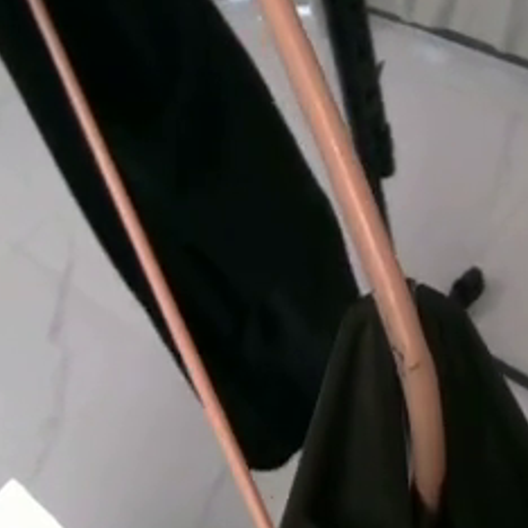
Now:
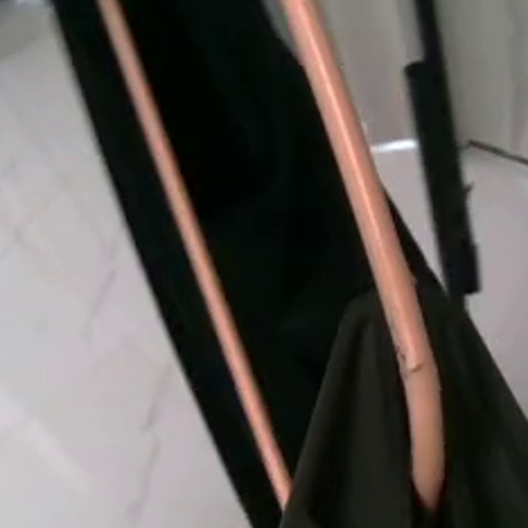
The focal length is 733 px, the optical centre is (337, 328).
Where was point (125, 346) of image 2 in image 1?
[14, 252]
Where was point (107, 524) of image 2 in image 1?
[24, 440]
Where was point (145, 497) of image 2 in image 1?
[61, 409]
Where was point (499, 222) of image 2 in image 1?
[399, 93]
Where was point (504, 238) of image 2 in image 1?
[405, 110]
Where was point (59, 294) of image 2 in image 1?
out of view
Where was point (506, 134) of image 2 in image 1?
out of view
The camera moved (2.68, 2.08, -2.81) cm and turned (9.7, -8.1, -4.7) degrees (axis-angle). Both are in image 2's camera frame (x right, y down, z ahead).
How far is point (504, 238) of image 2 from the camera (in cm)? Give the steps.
In image 1: (405, 110)
Lens distortion: small
Corrected for the turn = (405, 110) rotated by (-9.7, 8.1, 4.7) degrees = (520, 247)
Disparity in x = 520 − 504 = 16 px
Pixels from centre = 520 − 337 = 183 px
Depth = (focal length × move right − pixels from centre × move ahead) / disparity = (733 × 2.68 − 183 × (-2.81)) / 16 = (1964.44 − (-514.23)) / 16 = 2478.67 / 16 = 154.9 cm
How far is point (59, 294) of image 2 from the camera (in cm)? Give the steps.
In image 1: out of view, so can't triangulate
Estimated depth ≈ 180.5 cm
